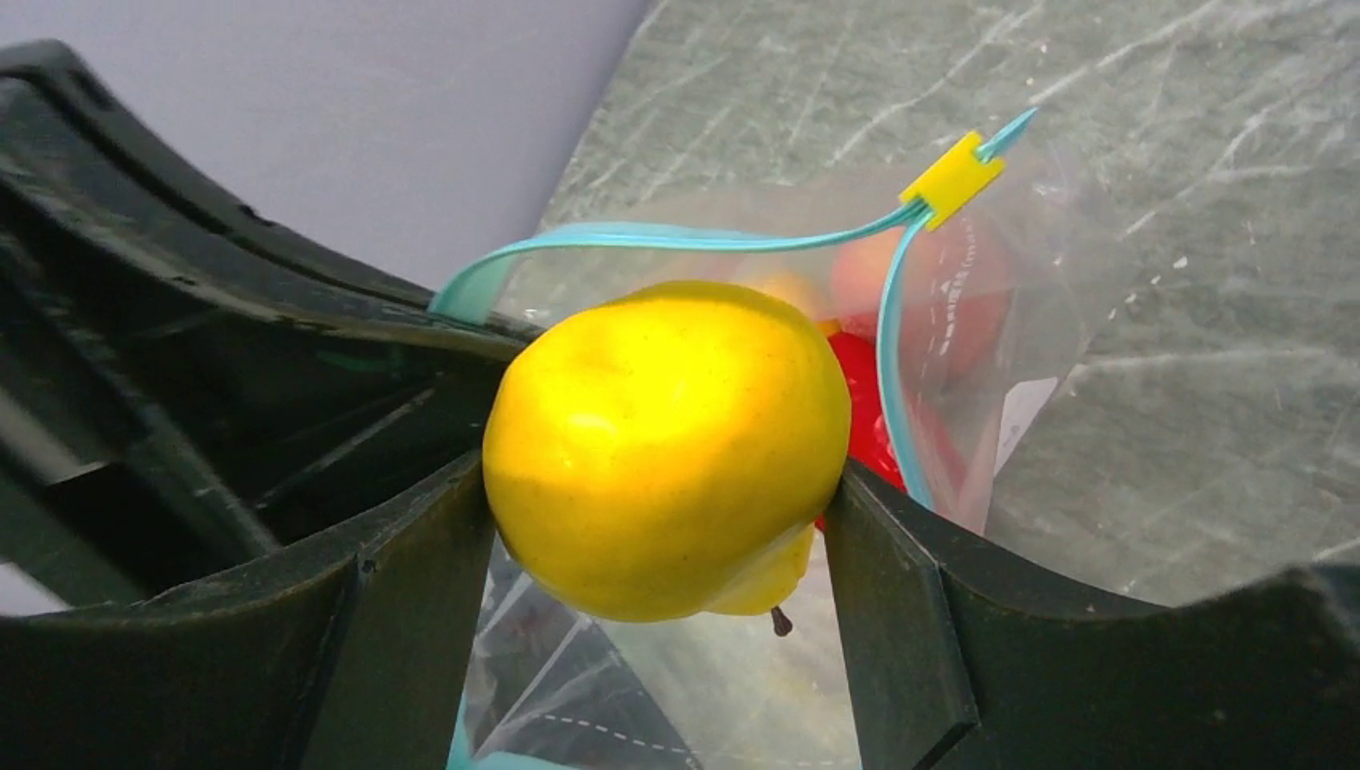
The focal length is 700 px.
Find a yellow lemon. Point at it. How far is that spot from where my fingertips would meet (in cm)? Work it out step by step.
Where the fingertips would meet: pixel (665, 469), depth ≈ 14.9 cm
Yellow lemon: pixel (667, 425), depth ≈ 11.2 cm
Forward = object depth - fingertip depth = 11.2 - 14.9 = -3.7 cm
Right of the fingertips ≈ 0.2 cm
Down from the fingertips ≈ -1.2 cm
Total distance = sqrt(forward^2 + right^2 + down^2) = sqrt((-3.7)^2 + 0.2^2 + (-1.2)^2) = 3.9 cm
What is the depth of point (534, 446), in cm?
11.5
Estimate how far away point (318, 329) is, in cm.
12.9
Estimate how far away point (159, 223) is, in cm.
11.5
